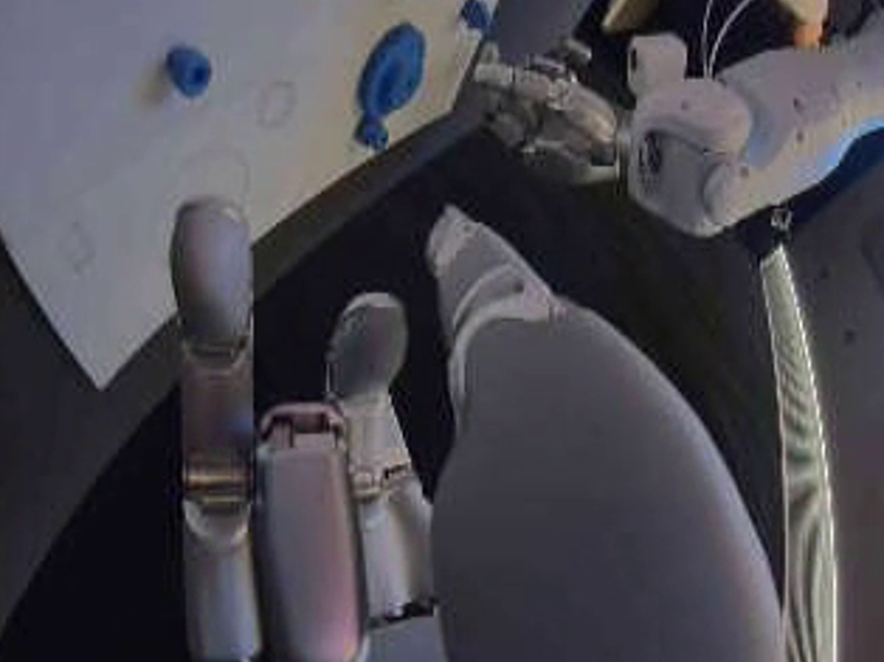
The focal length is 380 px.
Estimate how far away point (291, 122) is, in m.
0.188
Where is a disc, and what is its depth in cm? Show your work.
Position in the image: (392, 71)
Opposite edges: (367, 113), (418, 35)
Span in the image = √((418 − 367)² + (113 − 35)²) = 93 px
Real span ≈ 5.6 cm
Distance from the camera = focal length × real span ÷ span in the image = 380 × 5.6 ÷ 93 = 22.9 cm
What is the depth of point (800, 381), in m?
1.455
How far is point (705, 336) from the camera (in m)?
1.445
